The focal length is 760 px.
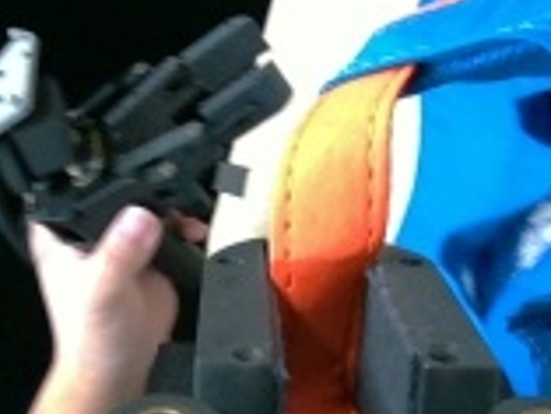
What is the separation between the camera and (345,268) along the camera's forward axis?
11.0cm

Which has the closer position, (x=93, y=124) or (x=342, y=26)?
(x=93, y=124)

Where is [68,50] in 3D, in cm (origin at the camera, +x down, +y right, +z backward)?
(-22.7, -30.3, -111.7)

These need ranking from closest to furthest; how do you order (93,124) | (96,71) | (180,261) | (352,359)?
(352,359), (93,124), (180,261), (96,71)

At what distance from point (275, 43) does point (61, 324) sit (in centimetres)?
22.6

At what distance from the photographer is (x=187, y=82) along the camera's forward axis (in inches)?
15.00

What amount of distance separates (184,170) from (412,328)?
26.1 centimetres

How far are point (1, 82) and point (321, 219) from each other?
26.6cm

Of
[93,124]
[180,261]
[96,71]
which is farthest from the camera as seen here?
[96,71]

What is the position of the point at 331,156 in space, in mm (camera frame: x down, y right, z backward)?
(-7, 8, -110)

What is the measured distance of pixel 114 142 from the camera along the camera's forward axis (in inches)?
14.81

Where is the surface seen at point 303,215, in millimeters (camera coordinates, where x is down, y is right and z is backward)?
(1, 4, -111)

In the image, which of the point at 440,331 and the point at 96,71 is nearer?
the point at 440,331

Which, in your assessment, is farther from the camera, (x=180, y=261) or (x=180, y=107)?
(x=180, y=261)

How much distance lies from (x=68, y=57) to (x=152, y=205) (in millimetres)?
838

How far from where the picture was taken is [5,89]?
33.3 cm

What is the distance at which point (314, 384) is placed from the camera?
4.47 inches

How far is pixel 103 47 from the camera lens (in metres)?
1.135

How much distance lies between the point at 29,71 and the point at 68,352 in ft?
0.474

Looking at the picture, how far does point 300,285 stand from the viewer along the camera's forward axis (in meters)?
0.112

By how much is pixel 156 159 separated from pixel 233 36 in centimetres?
7.4

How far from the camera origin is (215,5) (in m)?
1.179

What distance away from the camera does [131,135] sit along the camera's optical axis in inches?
15.01
